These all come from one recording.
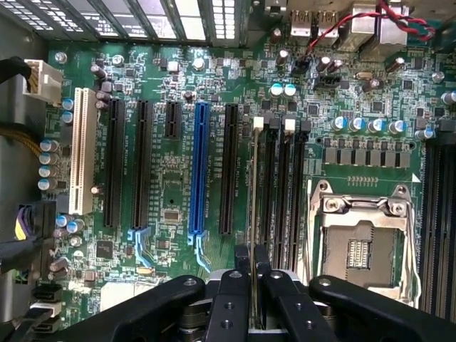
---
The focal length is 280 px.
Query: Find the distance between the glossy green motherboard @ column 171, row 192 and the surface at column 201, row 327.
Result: That's roughly 4.5 inches.
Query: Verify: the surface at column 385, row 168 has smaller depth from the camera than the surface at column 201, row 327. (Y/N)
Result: N
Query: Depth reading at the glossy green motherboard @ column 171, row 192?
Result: Roughly 7.9 inches.
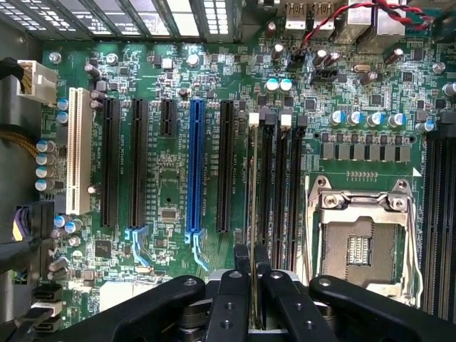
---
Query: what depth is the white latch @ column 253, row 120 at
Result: It's about 7.0 inches away.
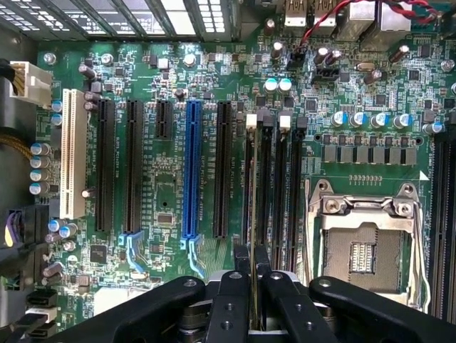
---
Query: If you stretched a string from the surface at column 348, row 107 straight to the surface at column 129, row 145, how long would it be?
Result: It's about 5.8 inches.
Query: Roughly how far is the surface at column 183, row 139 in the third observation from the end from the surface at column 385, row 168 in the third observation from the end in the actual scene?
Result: They're about 5.7 inches apart.
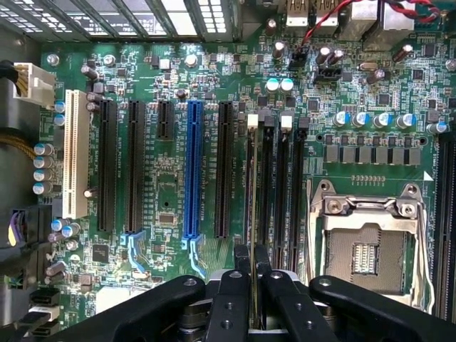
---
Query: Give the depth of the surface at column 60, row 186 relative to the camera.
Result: It's about 7.9 inches away.
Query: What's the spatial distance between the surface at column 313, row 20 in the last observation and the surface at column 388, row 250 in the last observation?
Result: Looks like 6.2 inches.
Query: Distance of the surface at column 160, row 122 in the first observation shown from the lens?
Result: Looks like 7.9 inches.
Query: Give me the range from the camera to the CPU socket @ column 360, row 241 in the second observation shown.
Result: I'd say 7.6 inches.
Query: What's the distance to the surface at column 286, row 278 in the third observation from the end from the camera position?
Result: 4.3 inches from the camera.
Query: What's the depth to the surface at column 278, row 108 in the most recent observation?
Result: About 7.4 inches.
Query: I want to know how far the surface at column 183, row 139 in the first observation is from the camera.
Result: Close to 7.9 inches.
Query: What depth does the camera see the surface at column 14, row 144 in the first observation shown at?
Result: The surface at column 14, row 144 in the first observation shown sits about 7.2 inches away.
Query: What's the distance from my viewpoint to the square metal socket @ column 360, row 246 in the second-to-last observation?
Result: About 7.3 inches.
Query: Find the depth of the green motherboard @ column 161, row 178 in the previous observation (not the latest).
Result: 7.7 inches, roughly.
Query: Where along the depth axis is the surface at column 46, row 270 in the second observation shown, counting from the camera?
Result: Its depth is about 7.8 inches.
